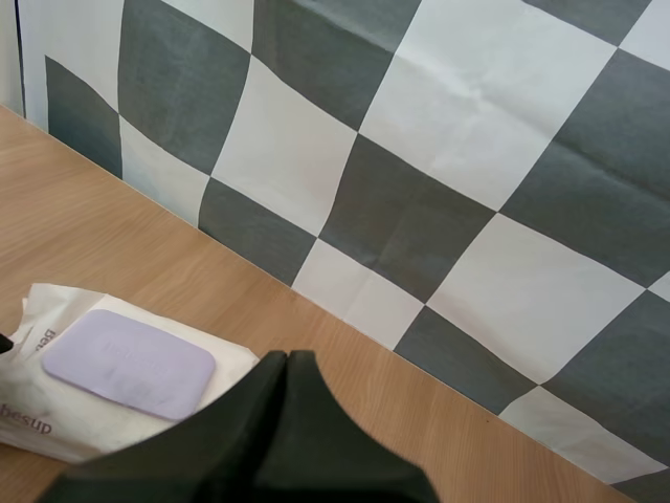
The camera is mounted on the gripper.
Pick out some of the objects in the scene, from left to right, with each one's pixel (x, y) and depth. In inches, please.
1. white plastic package: [41, 413]; 10.6 in
2. black and white checkered curtain: [479, 190]; 15.2 in

